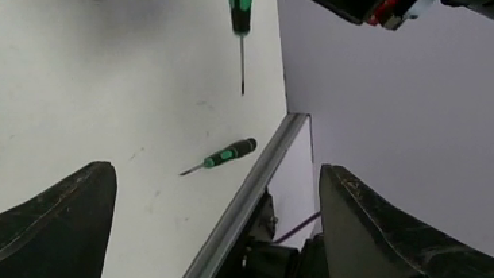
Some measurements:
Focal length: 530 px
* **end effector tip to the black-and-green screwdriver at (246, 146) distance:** 0.446 m
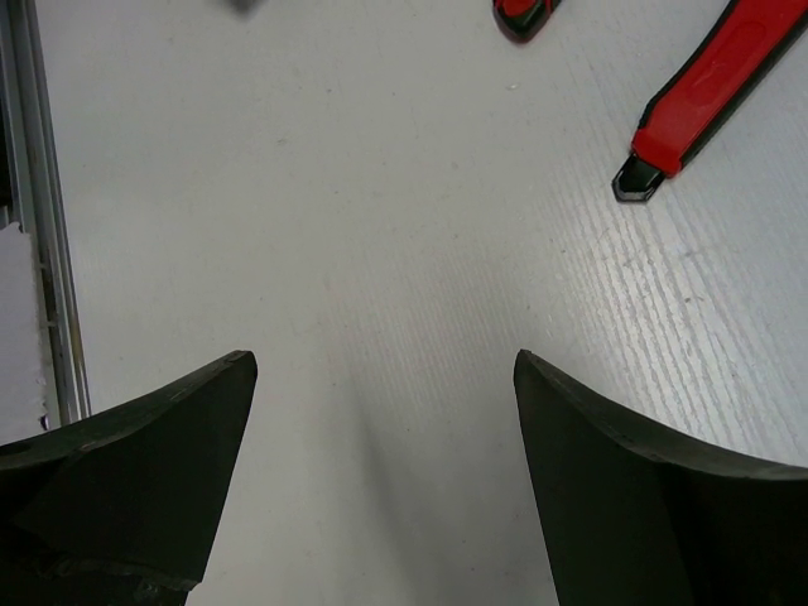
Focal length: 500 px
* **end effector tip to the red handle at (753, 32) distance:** 0.223 m
